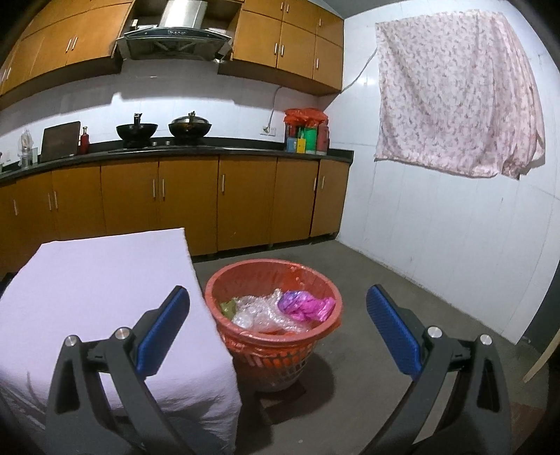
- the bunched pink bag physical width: 7 centimetres
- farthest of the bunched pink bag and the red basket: the bunched pink bag
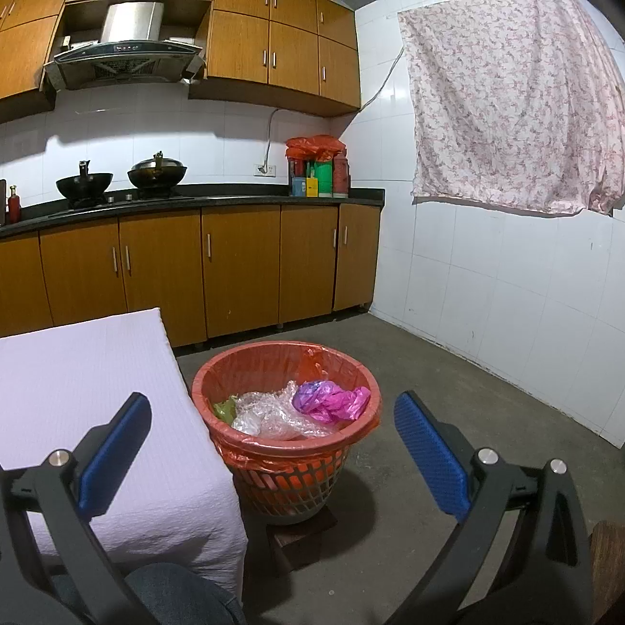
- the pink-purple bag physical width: 7 centimetres
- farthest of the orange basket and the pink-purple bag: the pink-purple bag
